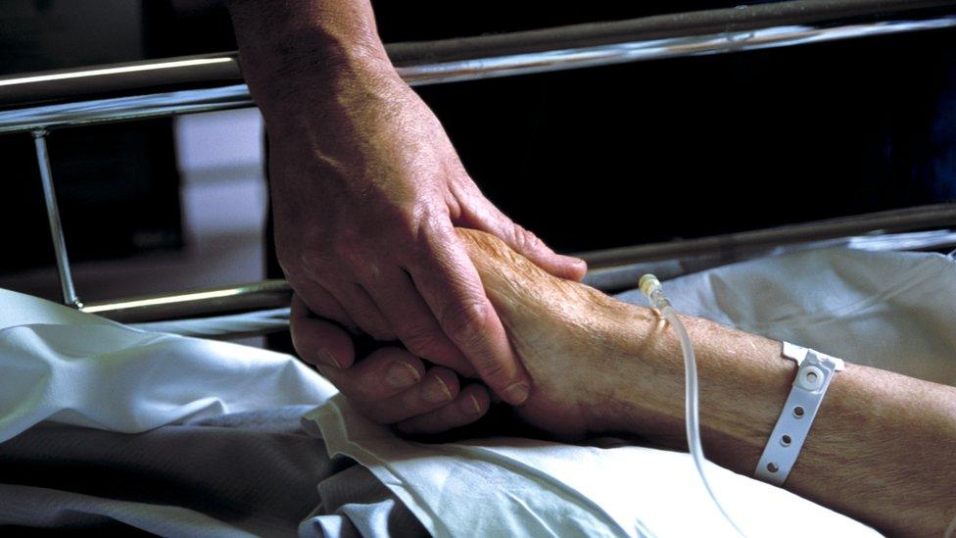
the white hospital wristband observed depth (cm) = 79
